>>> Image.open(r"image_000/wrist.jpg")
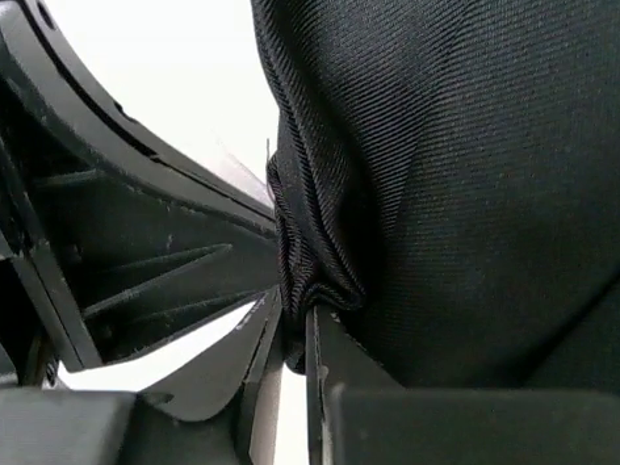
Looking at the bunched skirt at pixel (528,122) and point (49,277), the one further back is point (49,277).
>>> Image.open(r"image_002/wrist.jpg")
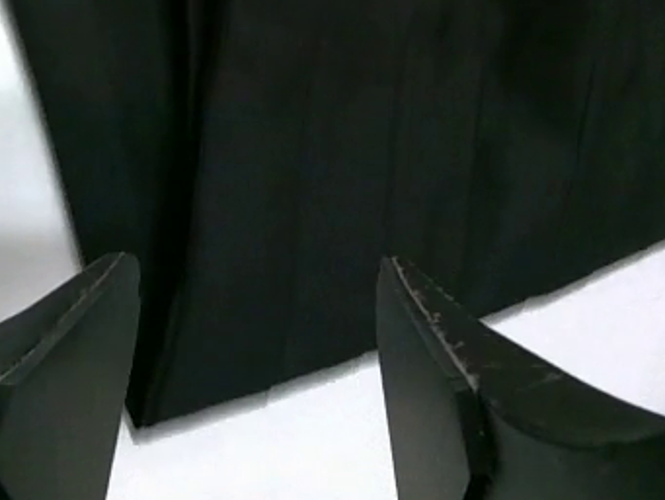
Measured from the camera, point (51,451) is 9.7 centimetres away.
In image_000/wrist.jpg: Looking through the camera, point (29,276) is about 14.9 centimetres away.
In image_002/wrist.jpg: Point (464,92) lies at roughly 31.2 centimetres from the camera.
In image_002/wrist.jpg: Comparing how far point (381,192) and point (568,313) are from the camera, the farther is point (568,313).
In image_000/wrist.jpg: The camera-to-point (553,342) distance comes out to 14.8 centimetres.
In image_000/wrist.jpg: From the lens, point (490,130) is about 12.0 centimetres away.
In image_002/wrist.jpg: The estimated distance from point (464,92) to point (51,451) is 24.9 centimetres.
